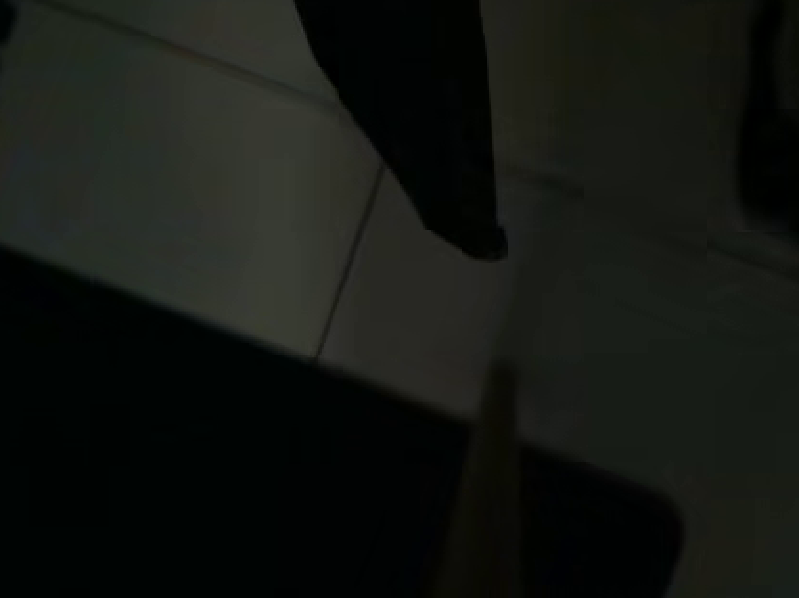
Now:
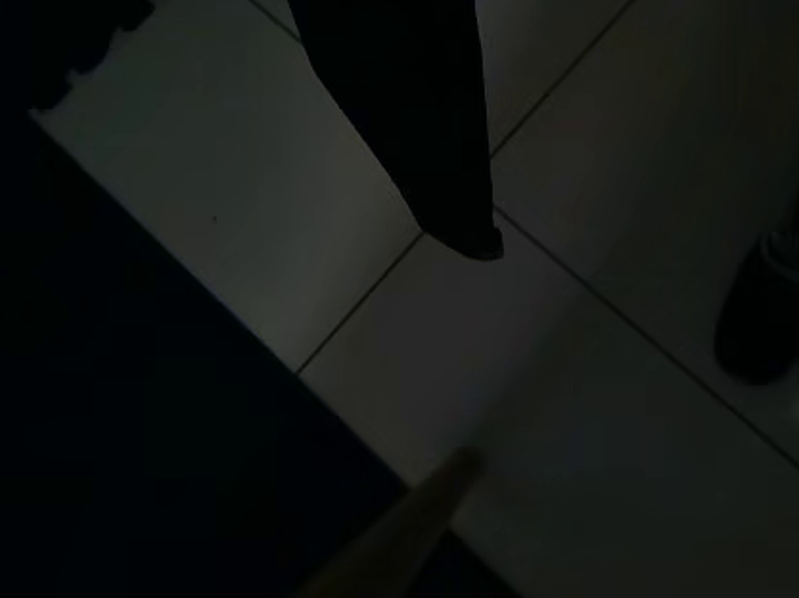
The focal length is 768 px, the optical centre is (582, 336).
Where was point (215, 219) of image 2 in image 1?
[171, 250]
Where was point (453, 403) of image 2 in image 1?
[466, 332]
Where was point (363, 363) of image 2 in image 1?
[371, 328]
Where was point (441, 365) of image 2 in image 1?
[442, 302]
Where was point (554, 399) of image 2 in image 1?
[555, 294]
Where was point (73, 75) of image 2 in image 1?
out of view
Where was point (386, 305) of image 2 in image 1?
[368, 269]
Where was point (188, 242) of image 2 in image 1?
[156, 281]
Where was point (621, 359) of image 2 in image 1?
[600, 236]
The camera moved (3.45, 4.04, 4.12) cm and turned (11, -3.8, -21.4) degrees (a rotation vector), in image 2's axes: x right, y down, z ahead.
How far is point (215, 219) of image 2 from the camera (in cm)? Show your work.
Same point in image 1: (171, 250)
Lens distortion: small
Corrected for the turn = (171, 250) rotated by (-11, 3.8, 21.4) degrees = (270, 267)
Shift in x = 270 - 215 = 55 px
Pixels from centre = 270 - 582 = -312 px
Depth = (focal length · move right - pixels from centre · move ahead) / shift = (768 · 3.45 - (-312) · 4.12) / 55 = (2649.6 - (-1285.44)) / 55 = 3935.04 / 55 = 71.5 cm
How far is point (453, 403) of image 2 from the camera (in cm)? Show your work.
Same point in image 1: (466, 332)
Lens distortion: small
Corrected for the turn = (466, 332) rotated by (-11, 3.8, 21.4) degrees = (498, 444)
Shift in x = 498 - 453 = 45 px
Pixels from centre = 498 - 582 = -84 px
Depth = (focal length · move right - pixels from centre · move ahead) / shift = (768 · 3.45 - (-84) · 4.12) / 45 = (2649.6 - (-346.08)) / 45 = 2995.68 / 45 = 66.6 cm
